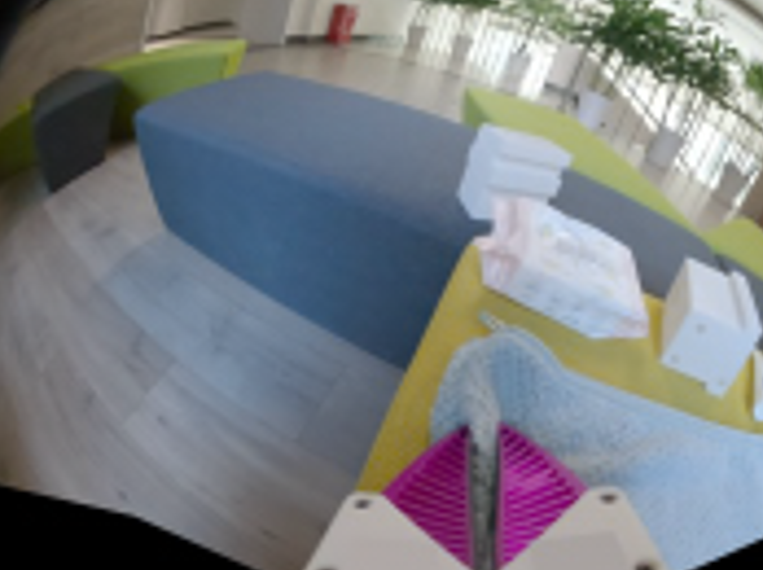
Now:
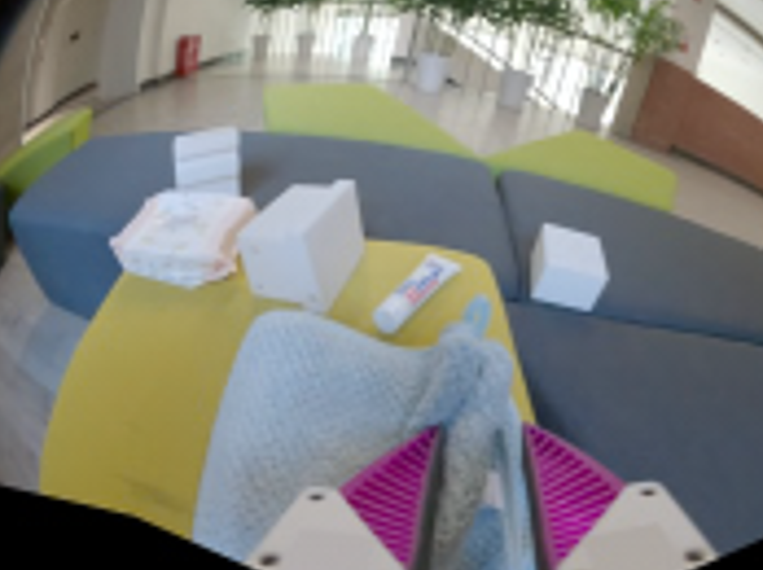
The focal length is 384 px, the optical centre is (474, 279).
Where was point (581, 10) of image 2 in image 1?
[738, 85]
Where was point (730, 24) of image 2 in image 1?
out of view
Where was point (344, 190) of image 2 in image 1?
[746, 285]
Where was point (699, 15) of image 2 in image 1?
out of view
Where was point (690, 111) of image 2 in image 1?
out of view
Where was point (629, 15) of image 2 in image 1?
out of view
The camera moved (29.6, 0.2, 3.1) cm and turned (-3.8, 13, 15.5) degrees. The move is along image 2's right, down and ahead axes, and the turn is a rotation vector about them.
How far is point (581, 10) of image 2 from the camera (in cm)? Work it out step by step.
Match in image 1: (738, 85)
Lens distortion: too large to triangulate
Estimated depth ≈ 330.1 cm
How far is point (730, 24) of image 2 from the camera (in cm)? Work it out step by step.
Match in image 1: out of view, so can't triangulate
Estimated depth ≈ 369.7 cm
